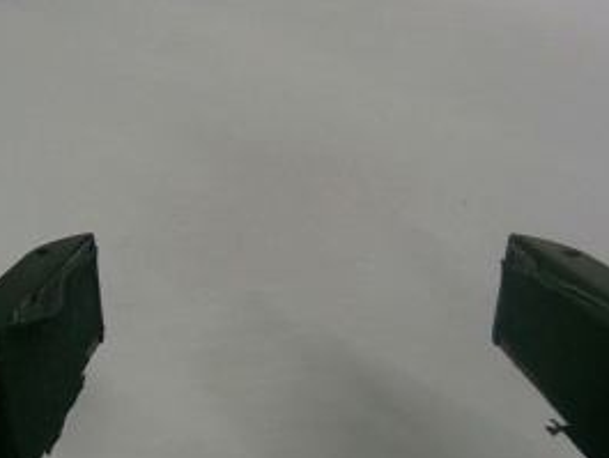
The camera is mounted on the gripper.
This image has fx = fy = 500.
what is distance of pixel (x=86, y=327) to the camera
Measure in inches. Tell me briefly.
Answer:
In this image, the depth of pixel (x=86, y=327) is roughly 3.3 in.
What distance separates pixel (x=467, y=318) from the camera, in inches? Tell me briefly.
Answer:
The camera sees pixel (x=467, y=318) at a depth of 5.7 in.
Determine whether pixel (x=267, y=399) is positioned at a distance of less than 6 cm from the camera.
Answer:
No.
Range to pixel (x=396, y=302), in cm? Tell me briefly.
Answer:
Pixel (x=396, y=302) is at a depth of 14.5 cm.
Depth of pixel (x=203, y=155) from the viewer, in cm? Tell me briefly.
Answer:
The distance between the lens and pixel (x=203, y=155) is 16.3 cm.
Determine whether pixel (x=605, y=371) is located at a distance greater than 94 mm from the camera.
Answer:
No.
